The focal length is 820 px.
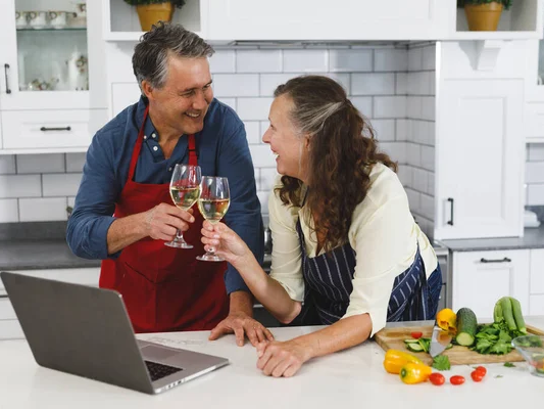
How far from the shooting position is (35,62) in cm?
378

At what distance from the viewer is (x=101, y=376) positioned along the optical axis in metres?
1.84

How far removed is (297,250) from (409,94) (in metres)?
1.93

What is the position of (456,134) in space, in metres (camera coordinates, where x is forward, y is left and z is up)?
(3.80, -0.85, 0.32)

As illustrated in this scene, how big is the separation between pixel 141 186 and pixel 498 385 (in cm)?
133

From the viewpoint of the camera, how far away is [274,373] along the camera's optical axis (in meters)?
1.88

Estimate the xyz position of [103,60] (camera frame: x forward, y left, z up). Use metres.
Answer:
(3.75, 0.77, 0.66)

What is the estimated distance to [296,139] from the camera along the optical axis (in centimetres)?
229

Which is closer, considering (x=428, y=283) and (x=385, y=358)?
(x=385, y=358)

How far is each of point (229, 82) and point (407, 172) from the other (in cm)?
103

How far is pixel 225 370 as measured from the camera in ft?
6.34

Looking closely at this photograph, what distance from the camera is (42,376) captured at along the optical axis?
1.90 metres

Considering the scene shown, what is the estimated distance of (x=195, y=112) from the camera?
2.54 metres

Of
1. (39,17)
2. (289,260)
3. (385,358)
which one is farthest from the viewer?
(39,17)

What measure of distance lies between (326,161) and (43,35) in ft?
6.71

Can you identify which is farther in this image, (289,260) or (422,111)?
(422,111)

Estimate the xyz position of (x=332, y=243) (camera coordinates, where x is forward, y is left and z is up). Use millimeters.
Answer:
(2375, -174, -113)

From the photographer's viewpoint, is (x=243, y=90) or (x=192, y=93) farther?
(x=243, y=90)

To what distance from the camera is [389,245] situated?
219 cm

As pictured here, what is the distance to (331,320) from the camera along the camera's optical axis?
2.54 m

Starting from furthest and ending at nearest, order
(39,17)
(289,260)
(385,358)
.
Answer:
(39,17) → (289,260) → (385,358)

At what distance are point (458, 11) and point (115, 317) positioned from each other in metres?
2.84

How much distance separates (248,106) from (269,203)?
65.2 inches
